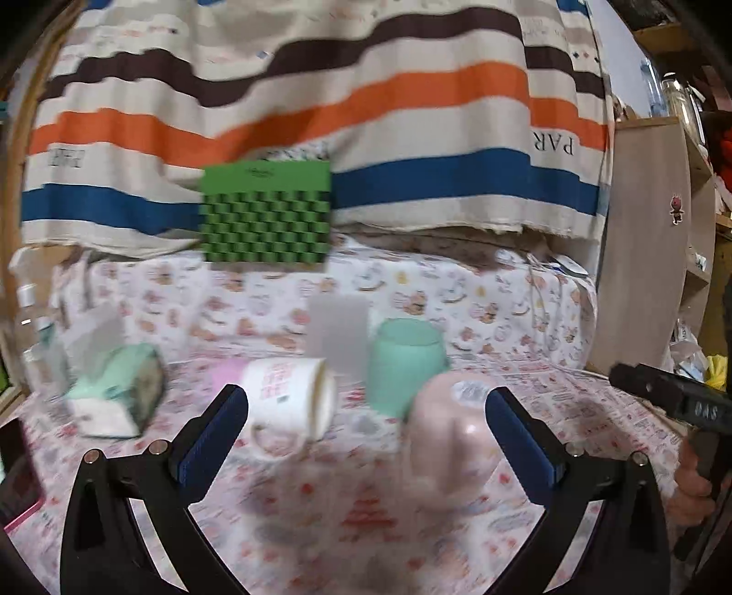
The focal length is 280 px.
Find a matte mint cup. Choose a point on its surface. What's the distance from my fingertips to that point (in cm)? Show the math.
Where the fingertips would meet: pixel (364, 379), depth: about 13.1 cm
Matte mint cup: pixel (403, 361), depth: about 27.7 cm
Forward = object depth - fingertip depth = 27.7 - 13.1 = 14.6 cm
Right of the fingertips: about 3.9 cm
Down from the fingertips: about 2.1 cm
Straight-line distance = sqrt(forward^2 + right^2 + down^2) = sqrt(14.6^2 + 3.9^2 + 2.1^2) = 15.3 cm
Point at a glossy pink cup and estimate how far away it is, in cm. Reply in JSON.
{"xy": [452, 439], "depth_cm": 15.6}
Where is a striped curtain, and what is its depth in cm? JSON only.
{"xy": [320, 100], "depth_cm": 36.9}
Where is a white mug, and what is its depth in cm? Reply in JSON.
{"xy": [287, 403], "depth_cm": 21.7}
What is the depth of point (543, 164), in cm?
37.8
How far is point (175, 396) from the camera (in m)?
0.271
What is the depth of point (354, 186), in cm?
41.9
